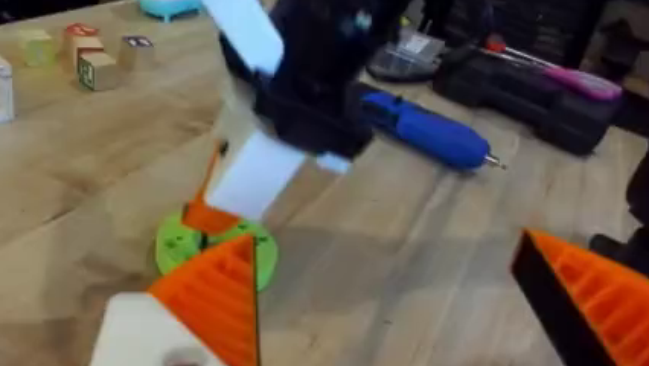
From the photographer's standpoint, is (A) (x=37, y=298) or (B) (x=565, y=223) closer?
(A) (x=37, y=298)

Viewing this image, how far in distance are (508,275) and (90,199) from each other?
0.36 m

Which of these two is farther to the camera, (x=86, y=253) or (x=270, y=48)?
(x=86, y=253)

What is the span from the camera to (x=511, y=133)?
77.7 centimetres

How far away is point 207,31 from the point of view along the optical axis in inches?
31.93

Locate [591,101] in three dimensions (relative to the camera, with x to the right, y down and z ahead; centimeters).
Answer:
(33.7, -10.2, 76.3)

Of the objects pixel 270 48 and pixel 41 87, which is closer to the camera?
pixel 270 48

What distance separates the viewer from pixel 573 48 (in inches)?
66.40

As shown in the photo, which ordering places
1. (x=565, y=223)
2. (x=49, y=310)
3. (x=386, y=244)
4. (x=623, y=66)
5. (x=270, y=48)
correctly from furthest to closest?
(x=623, y=66), (x=565, y=223), (x=386, y=244), (x=49, y=310), (x=270, y=48)

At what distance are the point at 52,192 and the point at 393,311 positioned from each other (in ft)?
0.92

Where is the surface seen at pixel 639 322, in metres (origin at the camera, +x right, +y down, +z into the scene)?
(0.071, 0.032, 0.133)

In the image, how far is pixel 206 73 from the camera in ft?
2.25

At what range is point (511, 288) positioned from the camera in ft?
1.57

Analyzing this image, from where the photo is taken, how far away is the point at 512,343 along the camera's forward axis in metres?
0.42

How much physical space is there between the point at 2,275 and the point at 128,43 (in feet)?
1.19

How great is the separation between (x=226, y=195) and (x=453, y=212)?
12.97 inches

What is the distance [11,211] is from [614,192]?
649 millimetres

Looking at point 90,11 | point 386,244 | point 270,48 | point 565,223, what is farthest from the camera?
point 90,11

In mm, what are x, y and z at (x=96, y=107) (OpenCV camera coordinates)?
(-231, -77, 547)

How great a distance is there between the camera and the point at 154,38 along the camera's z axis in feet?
2.42

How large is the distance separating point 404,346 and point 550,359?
11.5 cm

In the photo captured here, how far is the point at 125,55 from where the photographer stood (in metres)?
0.64

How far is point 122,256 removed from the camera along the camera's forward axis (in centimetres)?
38.2
